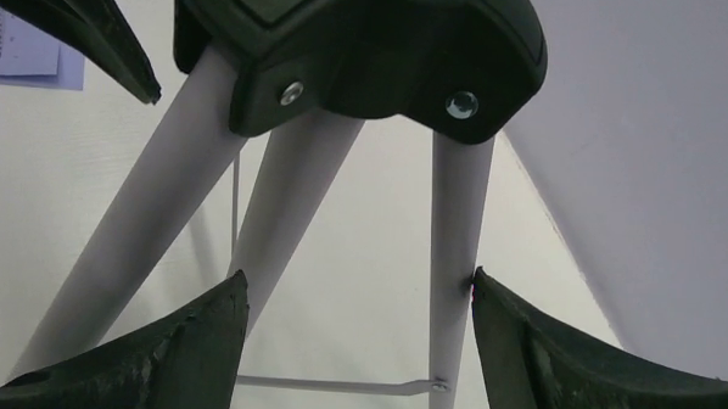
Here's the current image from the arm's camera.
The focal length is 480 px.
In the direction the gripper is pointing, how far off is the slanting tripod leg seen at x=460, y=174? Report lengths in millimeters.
16 mm
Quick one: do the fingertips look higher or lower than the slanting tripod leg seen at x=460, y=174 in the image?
Lower
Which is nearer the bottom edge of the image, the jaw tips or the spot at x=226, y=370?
The spot at x=226, y=370
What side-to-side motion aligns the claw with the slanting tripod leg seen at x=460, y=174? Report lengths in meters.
Right by 0.029 m
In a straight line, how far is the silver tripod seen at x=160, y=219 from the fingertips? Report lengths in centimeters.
6.2 cm
